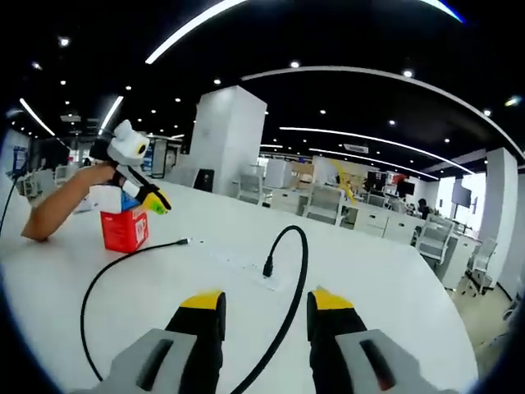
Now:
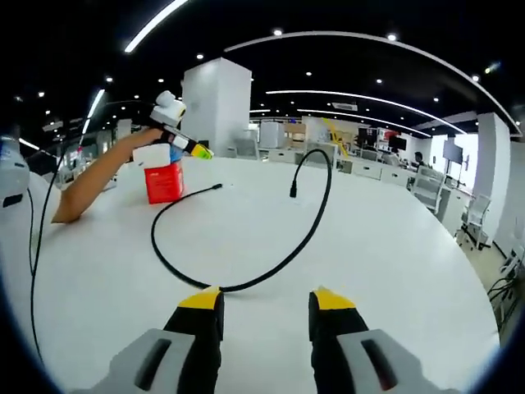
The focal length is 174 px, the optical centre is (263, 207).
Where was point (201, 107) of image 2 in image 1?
[211, 135]
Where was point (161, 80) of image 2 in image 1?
[178, 100]
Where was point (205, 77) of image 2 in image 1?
[219, 104]
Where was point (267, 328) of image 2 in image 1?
out of view
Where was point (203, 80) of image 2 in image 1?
[217, 106]
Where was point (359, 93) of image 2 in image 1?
[371, 135]
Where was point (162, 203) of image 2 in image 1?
[117, 252]
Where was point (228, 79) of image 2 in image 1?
[242, 109]
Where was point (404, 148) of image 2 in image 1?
[411, 192]
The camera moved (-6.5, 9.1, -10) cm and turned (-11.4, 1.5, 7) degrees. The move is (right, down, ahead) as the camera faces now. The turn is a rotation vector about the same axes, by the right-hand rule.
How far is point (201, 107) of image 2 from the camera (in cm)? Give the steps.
In image 1: (211, 135)
Lens distortion: too large to triangulate
Depth by eye ≈ 264.9 cm
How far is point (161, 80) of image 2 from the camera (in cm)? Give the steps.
In image 1: (178, 100)
Lens distortion: too large to triangulate
Depth by eye ≈ 289.3 cm
